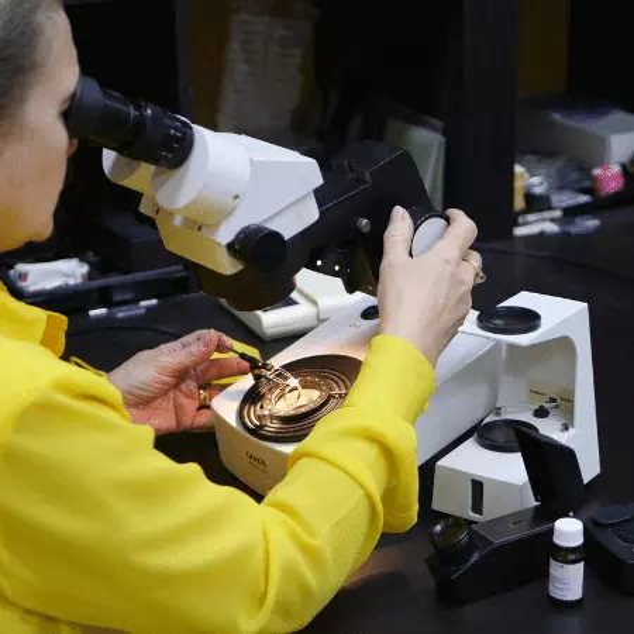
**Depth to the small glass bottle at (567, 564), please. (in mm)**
1327 millimetres.

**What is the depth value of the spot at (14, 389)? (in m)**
It's 1.135 metres away.

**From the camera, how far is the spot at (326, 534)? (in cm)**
I'd say 124.3 centimetres.

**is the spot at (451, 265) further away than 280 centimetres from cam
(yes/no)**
no

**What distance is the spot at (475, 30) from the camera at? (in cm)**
Approximately 199.0 centimetres.

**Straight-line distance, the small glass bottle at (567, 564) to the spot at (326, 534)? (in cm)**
I get 20.5 centimetres.

